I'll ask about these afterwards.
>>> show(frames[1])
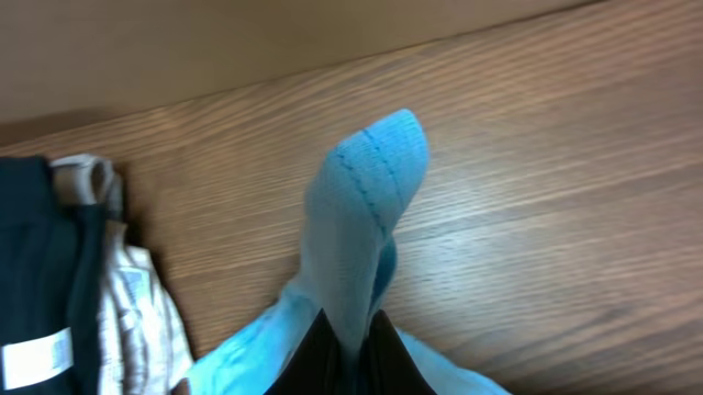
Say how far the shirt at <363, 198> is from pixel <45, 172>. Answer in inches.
~9.9 inches

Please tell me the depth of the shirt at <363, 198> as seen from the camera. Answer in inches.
The shirt at <363, 198> sits about 3.4 inches away.

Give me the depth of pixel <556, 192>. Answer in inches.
Around 11.6 inches.

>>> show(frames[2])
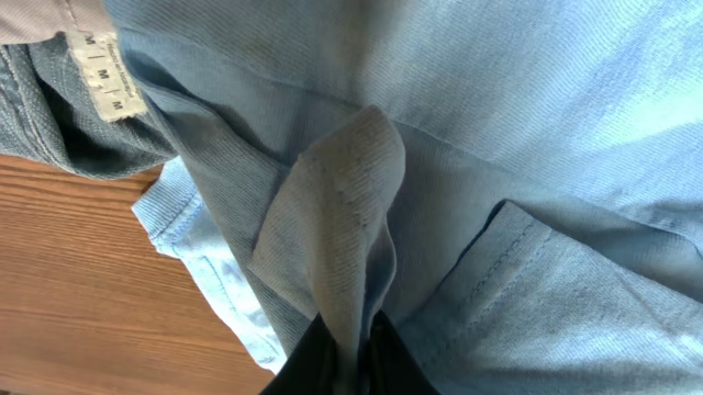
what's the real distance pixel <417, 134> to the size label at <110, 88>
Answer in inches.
3.7 inches or so.

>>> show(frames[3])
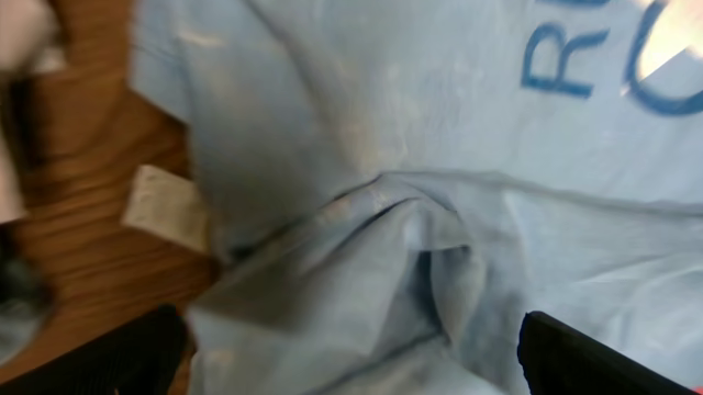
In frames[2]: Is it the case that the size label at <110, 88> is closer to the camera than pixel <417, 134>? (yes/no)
yes

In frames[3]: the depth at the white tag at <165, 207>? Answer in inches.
Approximately 5.9 inches.

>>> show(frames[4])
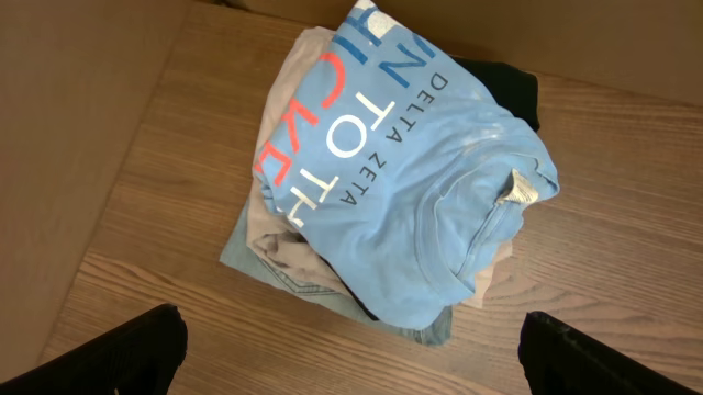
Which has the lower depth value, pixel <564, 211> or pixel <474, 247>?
It looks like pixel <474, 247> is nearer.

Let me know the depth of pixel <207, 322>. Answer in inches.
It's roughly 16.5 inches from the lens.

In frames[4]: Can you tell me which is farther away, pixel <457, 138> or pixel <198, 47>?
Pixel <198, 47> lies farther out.

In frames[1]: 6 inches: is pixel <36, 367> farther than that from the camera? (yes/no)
yes

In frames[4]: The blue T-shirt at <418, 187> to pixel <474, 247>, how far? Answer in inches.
It comes to 2.6 inches.

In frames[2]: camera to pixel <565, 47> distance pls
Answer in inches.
Its depth is about 3.9 inches.

